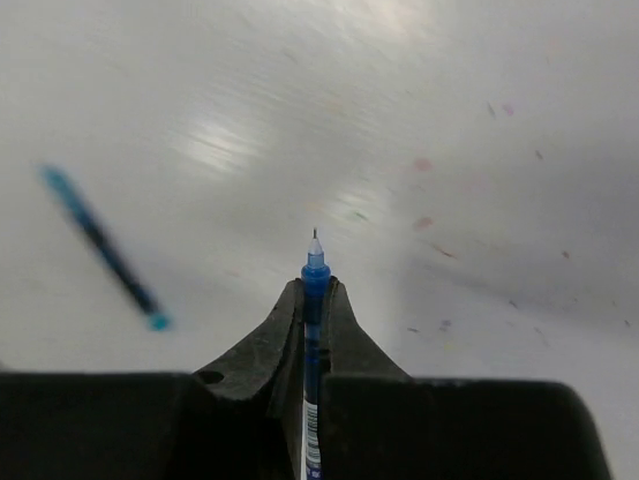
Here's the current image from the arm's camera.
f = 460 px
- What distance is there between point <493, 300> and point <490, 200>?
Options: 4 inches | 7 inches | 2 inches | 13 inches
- 2 inches
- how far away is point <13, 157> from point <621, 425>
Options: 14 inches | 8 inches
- 14 inches
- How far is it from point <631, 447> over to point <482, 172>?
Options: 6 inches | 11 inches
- 6 inches
